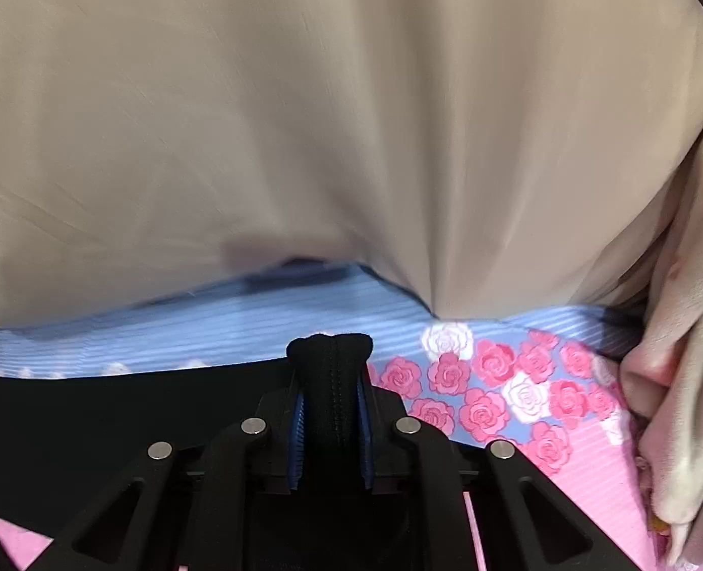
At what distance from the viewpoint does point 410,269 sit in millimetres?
204

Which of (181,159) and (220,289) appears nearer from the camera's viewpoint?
(181,159)

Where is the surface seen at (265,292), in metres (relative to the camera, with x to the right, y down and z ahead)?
(-0.070, 0.005, 0.246)

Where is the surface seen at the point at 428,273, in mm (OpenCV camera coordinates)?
(51, -8, 202)

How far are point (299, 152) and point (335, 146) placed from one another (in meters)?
0.018

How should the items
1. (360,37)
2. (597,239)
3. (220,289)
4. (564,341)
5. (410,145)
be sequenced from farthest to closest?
(220,289), (564,341), (597,239), (410,145), (360,37)

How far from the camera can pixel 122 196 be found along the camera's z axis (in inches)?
5.52

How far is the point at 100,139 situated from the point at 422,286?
22.2 cm

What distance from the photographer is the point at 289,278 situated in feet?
0.836

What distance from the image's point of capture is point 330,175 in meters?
0.147

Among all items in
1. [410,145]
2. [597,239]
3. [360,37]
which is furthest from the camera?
[597,239]

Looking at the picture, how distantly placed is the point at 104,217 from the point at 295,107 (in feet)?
0.460

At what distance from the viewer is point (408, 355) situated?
8.25 inches

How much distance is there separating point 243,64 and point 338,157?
6.2 cm

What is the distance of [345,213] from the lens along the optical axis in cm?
17.0

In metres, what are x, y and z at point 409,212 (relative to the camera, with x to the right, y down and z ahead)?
(0.031, -0.039, 0.162)

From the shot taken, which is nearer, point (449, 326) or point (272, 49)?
point (272, 49)

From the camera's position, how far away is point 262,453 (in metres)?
0.072

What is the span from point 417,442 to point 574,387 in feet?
0.611

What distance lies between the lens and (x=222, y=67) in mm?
97

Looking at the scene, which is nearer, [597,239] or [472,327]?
[597,239]

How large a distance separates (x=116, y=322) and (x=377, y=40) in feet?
0.998

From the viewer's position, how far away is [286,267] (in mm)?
259
